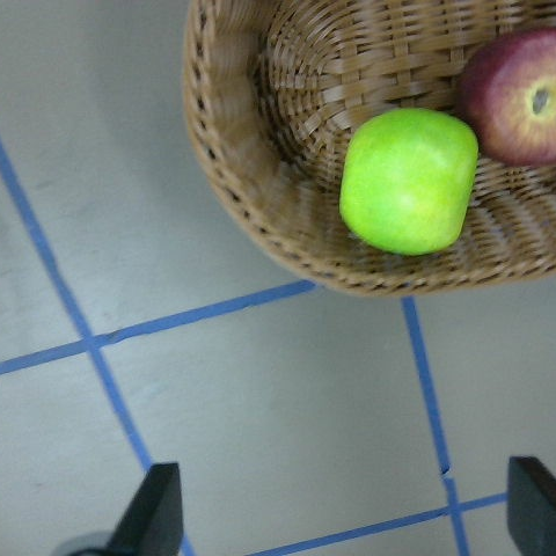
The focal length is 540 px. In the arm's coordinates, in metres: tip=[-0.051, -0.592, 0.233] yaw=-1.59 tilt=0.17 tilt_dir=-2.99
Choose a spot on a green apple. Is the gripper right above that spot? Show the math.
Green apple: at (410, 159)
Going straight down, the gripper lands at: (308, 269)
Offset right in the image ≈ 0.050 m
Offset up in the image ≈ 0.081 m
Image right, in the arm's axes = (cos(yaw), sin(yaw)) = (cos(-1.59), sin(-1.59)) = (-0.019, -1.000)
Image up, in the arm's axes = (-sin(yaw), cos(yaw)) = (1.000, -0.019)
Move = offset right × image right + offset up × image up = 0.050 × (-0.019, -1.000) + 0.081 × (1.000, -0.019) = (0.080, -0.052) m
Target = tip + move = (-0.051, -0.592) + (0.080, -0.052) = (0.029, -0.644) m
Distance to move = √(0.080² + (-0.052)²) = 0.095 m
Lined up (within 0.02 m)? 0.095 ≥ 0.02, so no
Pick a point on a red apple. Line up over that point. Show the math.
Red apple: at (534, 86)
Going straight down, the gripper lands at: (308, 269)
Offset right in the image ≈ 0.113 m
Offset up in the image ≈ 0.116 m
Image right, in the arm's axes = (cos(yaw), sin(yaw)) = (cos(-1.59), sin(-1.59)) = (-0.019, -1.000)
Image up, in the arm's axes = (-sin(yaw), cos(yaw)) = (1.000, -0.019)
Move = offset right × image right + offset up × image up = 0.113 × (-0.019, -1.000) + 0.116 × (1.000, -0.019) = (0.114, -0.115) m
Target = tip + move = (-0.051, -0.592) + (0.114, -0.115) = (0.063, -0.707) m
Distance to move = √(0.114² + (-0.115)²) = 0.162 m
Lined up before the move (within 0.02 m)? 0.162 ≥ 0.02, so no
